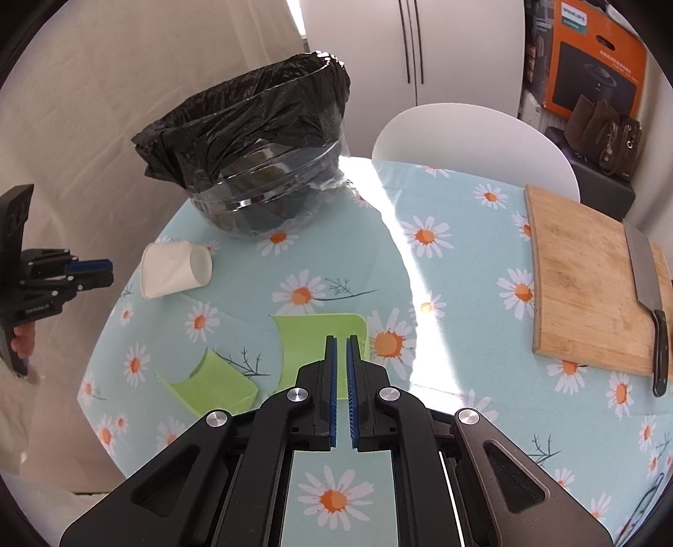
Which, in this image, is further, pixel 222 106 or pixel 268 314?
pixel 222 106

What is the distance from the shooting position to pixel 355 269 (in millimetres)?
281

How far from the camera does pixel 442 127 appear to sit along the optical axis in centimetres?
37.2

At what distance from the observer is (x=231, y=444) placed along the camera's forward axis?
0.061 meters

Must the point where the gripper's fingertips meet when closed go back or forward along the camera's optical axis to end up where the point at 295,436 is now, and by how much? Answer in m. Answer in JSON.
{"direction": "back", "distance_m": 0.062}

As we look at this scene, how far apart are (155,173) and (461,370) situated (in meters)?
0.376

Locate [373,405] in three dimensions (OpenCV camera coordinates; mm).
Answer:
(12, 41, 78)

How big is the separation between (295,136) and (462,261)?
0.700 feet

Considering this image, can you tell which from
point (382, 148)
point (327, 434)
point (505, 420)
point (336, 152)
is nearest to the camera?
point (327, 434)

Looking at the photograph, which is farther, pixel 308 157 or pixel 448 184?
pixel 448 184

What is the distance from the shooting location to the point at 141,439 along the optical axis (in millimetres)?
207

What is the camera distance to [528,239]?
0.257 metres

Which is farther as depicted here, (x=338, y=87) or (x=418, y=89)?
(x=418, y=89)

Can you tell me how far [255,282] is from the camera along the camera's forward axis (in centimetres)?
29.8

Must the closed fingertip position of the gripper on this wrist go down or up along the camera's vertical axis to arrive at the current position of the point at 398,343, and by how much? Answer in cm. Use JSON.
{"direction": "down", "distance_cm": 2.2}

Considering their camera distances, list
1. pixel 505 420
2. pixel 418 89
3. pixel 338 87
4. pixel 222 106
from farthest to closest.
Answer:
pixel 418 89 → pixel 222 106 → pixel 338 87 → pixel 505 420

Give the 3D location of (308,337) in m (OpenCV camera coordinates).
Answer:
(-0.026, 0.056, 0.247)

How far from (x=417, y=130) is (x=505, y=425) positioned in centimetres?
45.3

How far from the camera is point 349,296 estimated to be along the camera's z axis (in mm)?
265

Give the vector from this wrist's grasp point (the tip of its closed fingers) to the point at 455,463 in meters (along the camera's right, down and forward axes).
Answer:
(0.035, 0.019, -0.071)

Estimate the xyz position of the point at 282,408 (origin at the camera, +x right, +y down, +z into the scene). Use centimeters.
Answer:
(-1.6, 3.9, 7.1)

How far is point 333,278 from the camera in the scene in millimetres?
280

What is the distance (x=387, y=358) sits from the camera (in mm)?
224

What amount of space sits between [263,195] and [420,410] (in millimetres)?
248

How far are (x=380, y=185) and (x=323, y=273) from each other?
6.37 inches

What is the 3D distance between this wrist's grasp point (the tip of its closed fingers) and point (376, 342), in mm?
113

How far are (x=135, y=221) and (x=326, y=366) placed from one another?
26.85 inches
